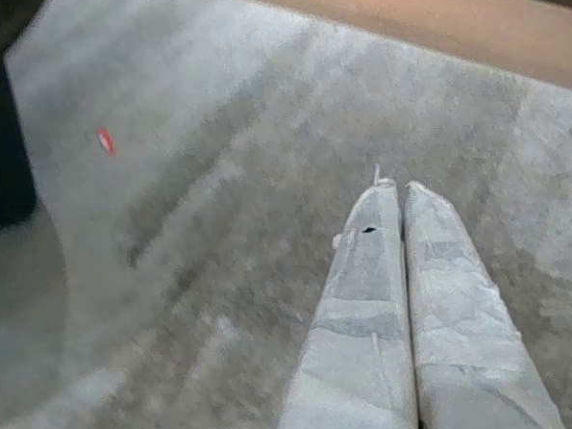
**is the surface at [433, 128] behind the surface at [241, 330] depth-wise
[a] Yes
[b] No**
[a]

**Measure how much further back the surface at [407, 160] is relative to the surface at [517, 291].
[a] 18.1 cm
[b] 8.9 cm**
[a]

**Next, the distance between the surface at [407, 160] and the surface at [377, 115].
[a] 2.7 cm
[b] 5.8 cm
[c] 12.2 cm**
[c]

**From the camera, how far is the surface at [113, 130]?
[a] 110.7 cm
[b] 65.8 cm**
[a]

**Estimate the distance from the camera to the surface at [377, 115].
[a] 111.8 cm
[b] 54.5 cm**
[a]

**Checking: how far is the surface at [451, 15] from my camera right now?
[a] 87.3 cm
[b] 135.0 cm
[c] 56.4 cm**
[b]

**Estimate the real-world distance between the surface at [517, 291] and the surface at [241, 330].
[a] 73.7 cm
[b] 39.0 cm
[c] 139.2 cm
[d] 262.8 cm**
[b]

